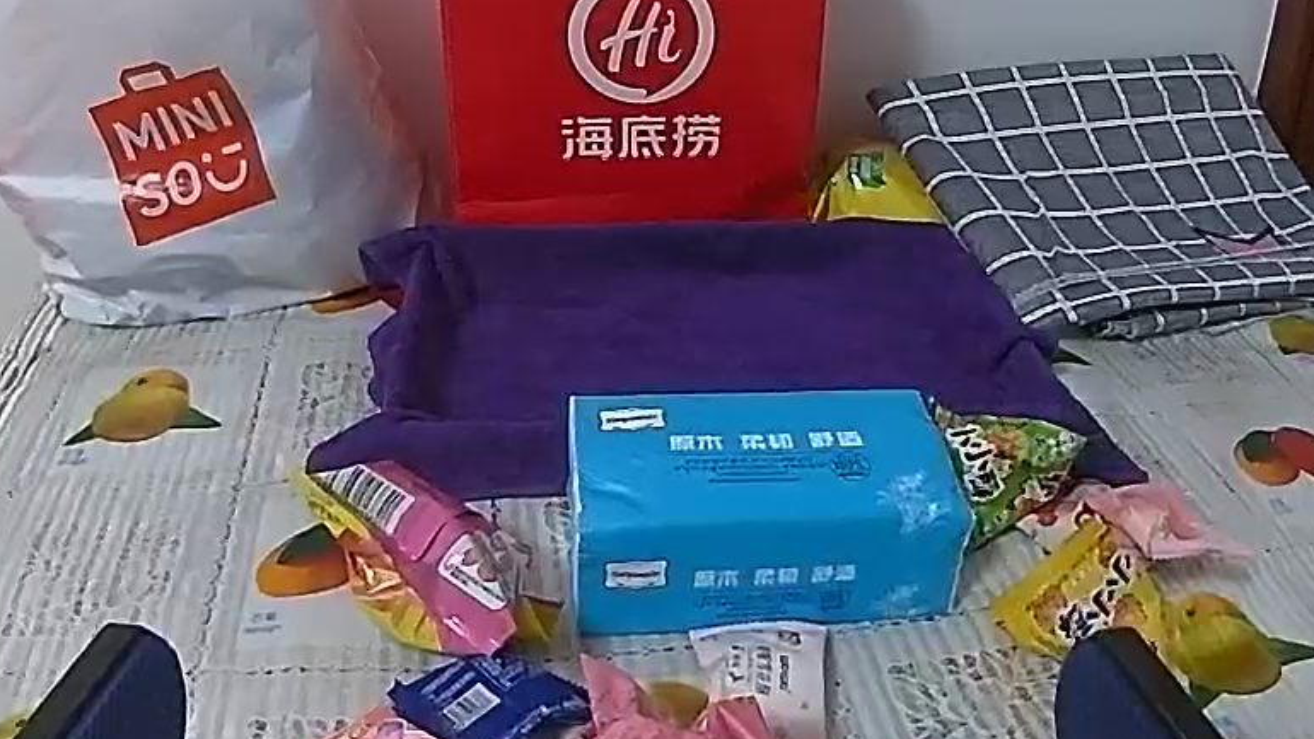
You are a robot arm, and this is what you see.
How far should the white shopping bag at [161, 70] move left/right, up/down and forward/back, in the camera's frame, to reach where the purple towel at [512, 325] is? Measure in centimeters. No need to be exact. 18 cm to the right, then 14 cm down, then 8 cm forward.
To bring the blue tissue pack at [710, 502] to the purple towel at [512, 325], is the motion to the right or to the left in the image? Left.
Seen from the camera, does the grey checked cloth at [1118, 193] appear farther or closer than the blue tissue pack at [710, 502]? Farther.
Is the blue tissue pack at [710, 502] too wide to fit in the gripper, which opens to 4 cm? Yes.
